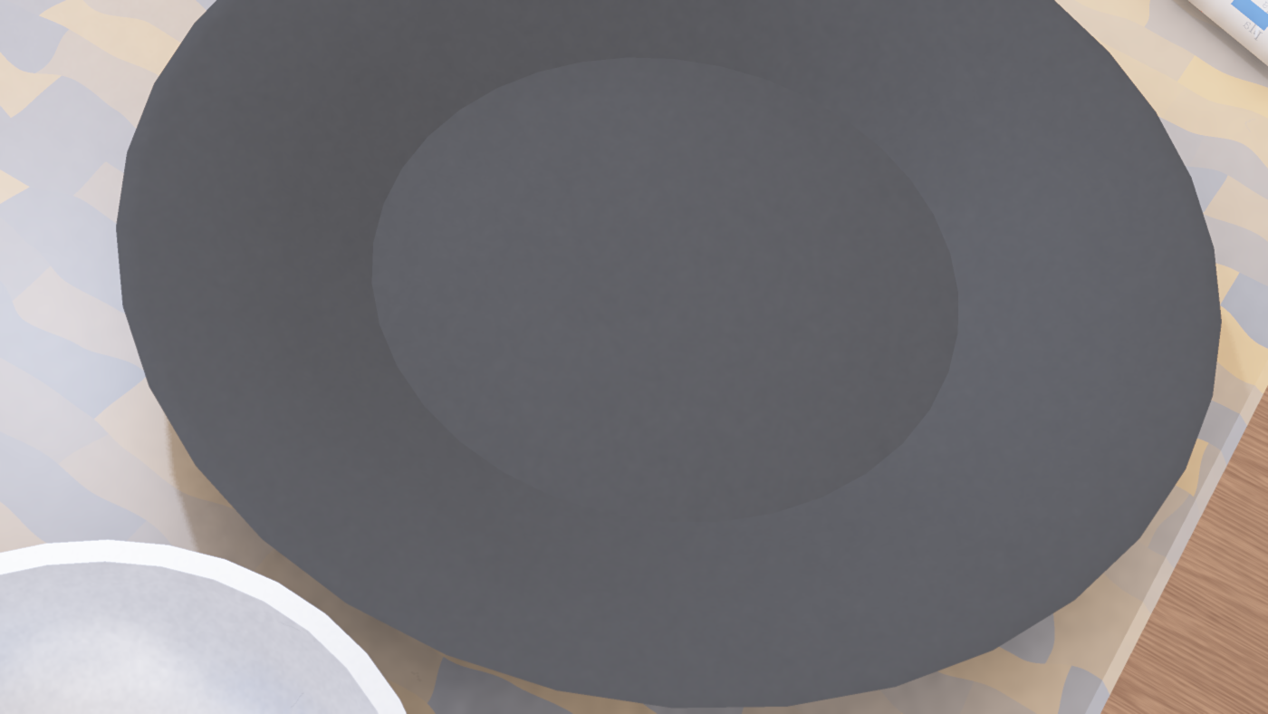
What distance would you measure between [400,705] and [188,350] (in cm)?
6.4

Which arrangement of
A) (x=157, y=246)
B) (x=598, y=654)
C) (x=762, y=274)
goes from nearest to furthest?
(x=598, y=654) < (x=157, y=246) < (x=762, y=274)

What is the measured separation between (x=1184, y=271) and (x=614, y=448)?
9.3 centimetres

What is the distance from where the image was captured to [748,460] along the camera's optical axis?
10.31 inches

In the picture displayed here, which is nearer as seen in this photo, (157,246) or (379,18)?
(157,246)

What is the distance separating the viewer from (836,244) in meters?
0.288

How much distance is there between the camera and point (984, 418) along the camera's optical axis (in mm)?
266

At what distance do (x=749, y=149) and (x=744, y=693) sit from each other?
0.110 metres

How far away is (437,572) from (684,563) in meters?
0.036

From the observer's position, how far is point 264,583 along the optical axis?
0.221 metres

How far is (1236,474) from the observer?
117.1cm

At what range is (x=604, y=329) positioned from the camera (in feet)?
0.897

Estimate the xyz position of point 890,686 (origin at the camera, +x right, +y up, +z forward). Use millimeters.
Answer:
(33, -42, 224)

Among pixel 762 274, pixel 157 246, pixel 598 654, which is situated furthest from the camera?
pixel 762 274

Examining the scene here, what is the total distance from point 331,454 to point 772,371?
0.070 m

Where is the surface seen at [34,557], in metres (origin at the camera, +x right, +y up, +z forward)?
(-0.075, -0.025, 0.220)

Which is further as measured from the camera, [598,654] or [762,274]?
[762,274]

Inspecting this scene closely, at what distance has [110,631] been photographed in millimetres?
226

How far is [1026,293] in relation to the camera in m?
0.280

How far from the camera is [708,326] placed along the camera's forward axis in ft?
0.905

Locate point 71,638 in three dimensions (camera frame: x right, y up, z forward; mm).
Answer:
(-72, -36, 226)

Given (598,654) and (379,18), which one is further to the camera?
(379,18)

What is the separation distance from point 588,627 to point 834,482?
0.051 meters
